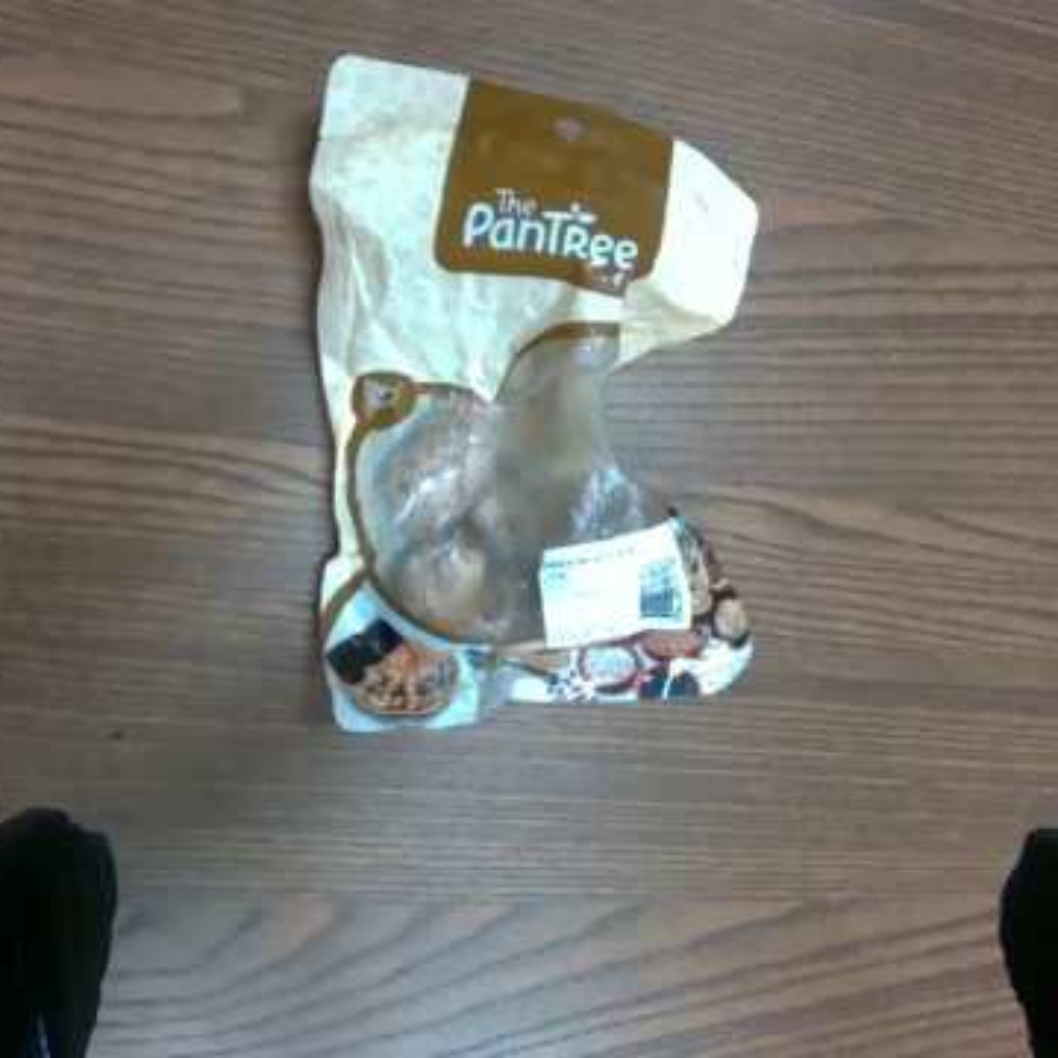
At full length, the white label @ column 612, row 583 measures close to 0.046 m.
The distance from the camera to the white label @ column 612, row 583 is 0.306 m.
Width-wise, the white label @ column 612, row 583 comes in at 0.031 m.
